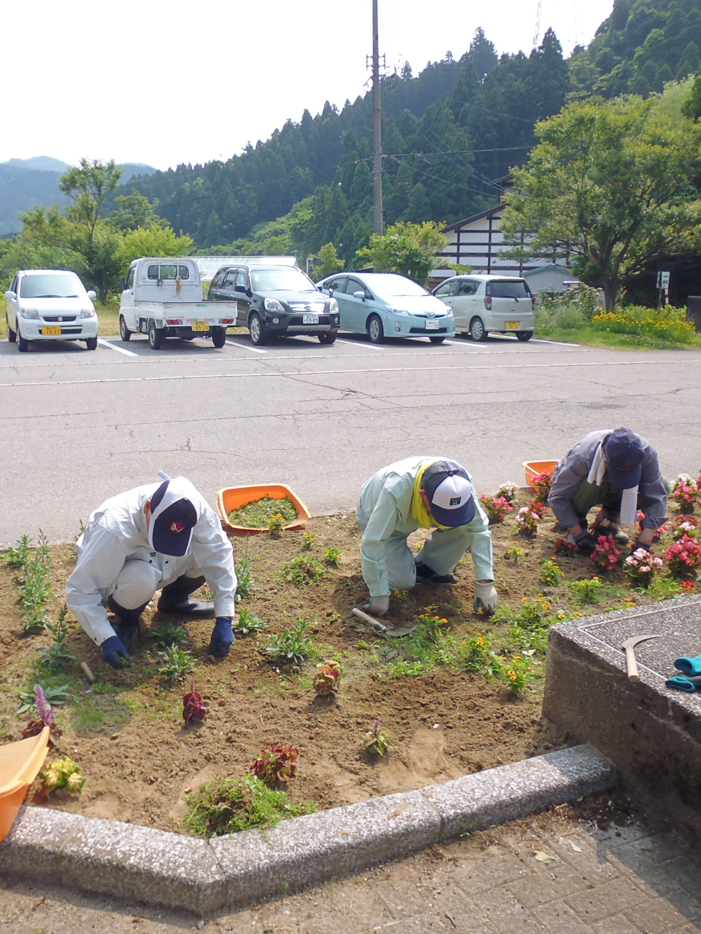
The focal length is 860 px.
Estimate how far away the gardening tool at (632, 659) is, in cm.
284.0
